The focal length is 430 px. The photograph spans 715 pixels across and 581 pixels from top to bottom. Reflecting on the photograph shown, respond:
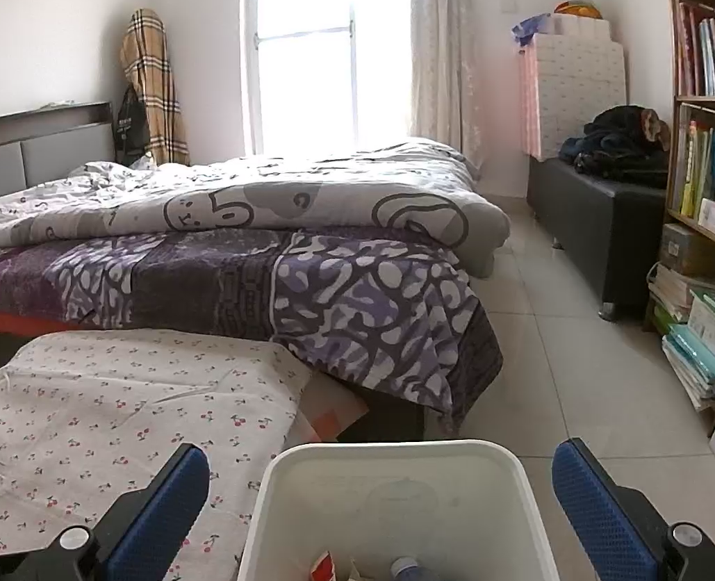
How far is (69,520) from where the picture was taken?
27.8 cm

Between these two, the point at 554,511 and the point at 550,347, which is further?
the point at 550,347

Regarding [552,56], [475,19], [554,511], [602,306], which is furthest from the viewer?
[475,19]

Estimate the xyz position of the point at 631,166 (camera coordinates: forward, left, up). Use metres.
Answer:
(1.139, -0.873, 0.423)

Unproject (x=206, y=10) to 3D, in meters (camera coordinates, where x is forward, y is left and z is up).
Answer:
(2.390, 1.064, 1.965)

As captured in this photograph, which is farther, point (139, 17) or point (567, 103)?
point (139, 17)

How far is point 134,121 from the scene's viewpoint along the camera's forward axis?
7.487 ft

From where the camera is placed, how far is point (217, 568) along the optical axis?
9.77 inches

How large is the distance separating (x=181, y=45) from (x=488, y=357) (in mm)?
3024

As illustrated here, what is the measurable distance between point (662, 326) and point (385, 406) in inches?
32.17

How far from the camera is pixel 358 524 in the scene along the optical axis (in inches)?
15.65

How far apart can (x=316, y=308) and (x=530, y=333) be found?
738 mm

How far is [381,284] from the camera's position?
56.5cm

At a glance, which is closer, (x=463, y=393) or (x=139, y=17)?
(x=463, y=393)

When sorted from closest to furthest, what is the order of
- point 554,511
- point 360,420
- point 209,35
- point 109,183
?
point 554,511, point 360,420, point 109,183, point 209,35

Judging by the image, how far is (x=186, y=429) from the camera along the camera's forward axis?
397 millimetres

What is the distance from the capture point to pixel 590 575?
16.93 inches

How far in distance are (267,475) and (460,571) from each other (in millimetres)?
264

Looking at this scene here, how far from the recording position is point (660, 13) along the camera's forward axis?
1.118 meters

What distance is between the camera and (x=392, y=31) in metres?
2.302

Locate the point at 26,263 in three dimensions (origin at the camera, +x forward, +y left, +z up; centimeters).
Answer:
(81.4, 80.5, 8.8)

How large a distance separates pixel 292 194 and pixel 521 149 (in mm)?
2028

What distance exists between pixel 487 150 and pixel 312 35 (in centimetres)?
134.7
